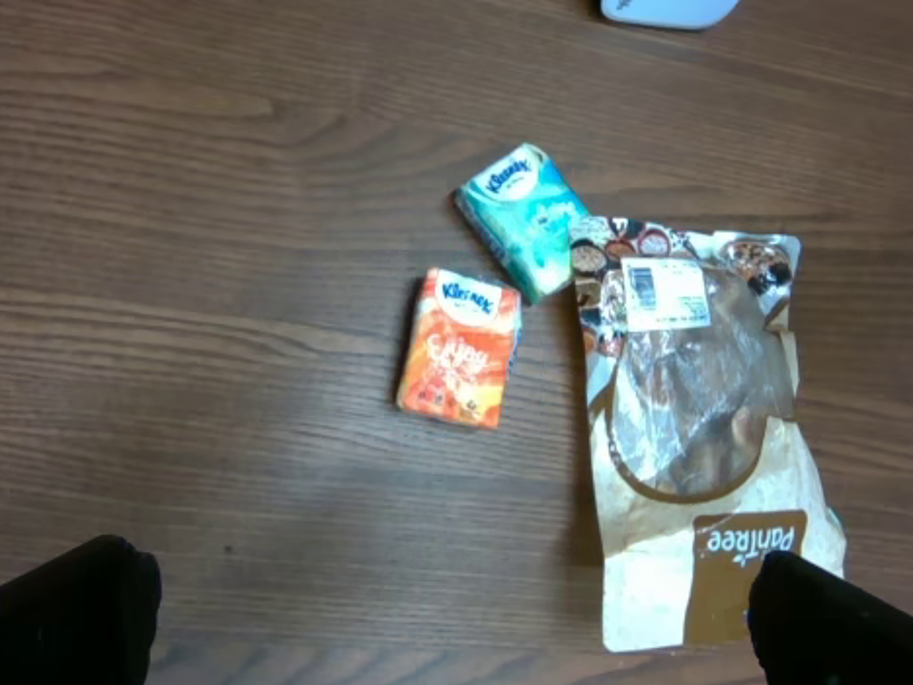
Using the usual image convention with the origin at the top-left corner, which has a greater row index: the teal packet at x=521, y=207 or the orange packet at x=467, y=328?
the orange packet
If each object's y is its pixel distance from the top edge of the image, which is farther from zero, the orange packet at x=467, y=328 or the teal packet at x=521, y=207?
the orange packet
